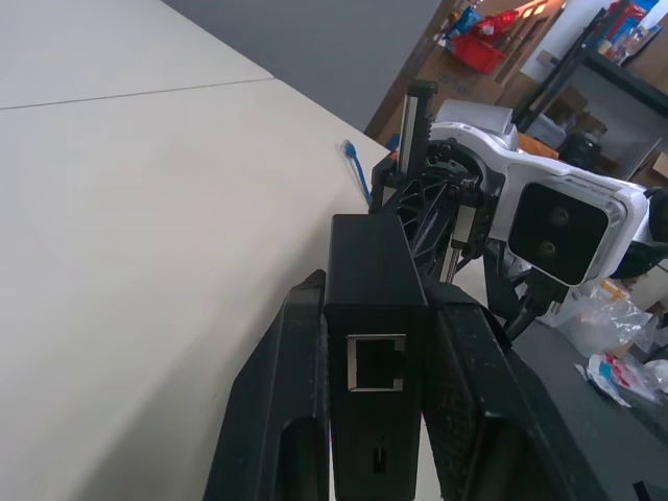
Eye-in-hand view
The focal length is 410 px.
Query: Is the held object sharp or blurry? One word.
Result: Sharp
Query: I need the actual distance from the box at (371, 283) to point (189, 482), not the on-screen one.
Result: 0.116 m
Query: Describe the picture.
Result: Black gripper fingers hold a black rectangular object over a pale tabletop, with a white and black robot arm and cluttered shelves and boxes behind.
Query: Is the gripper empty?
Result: No, it's holding something.
